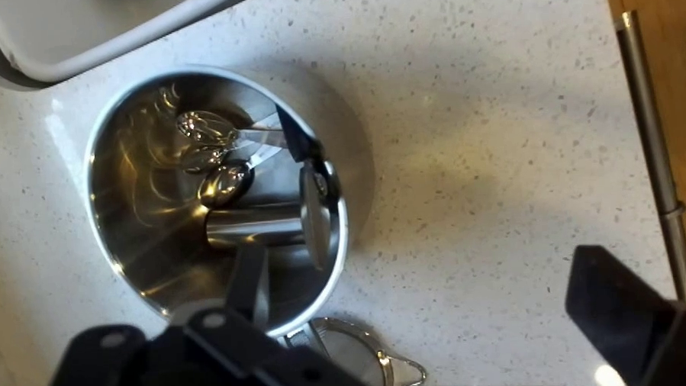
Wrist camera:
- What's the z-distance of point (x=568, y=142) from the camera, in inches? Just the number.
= 13.8
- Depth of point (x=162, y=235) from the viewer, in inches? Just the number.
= 15.2
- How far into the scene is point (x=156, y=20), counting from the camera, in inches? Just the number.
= 16.8
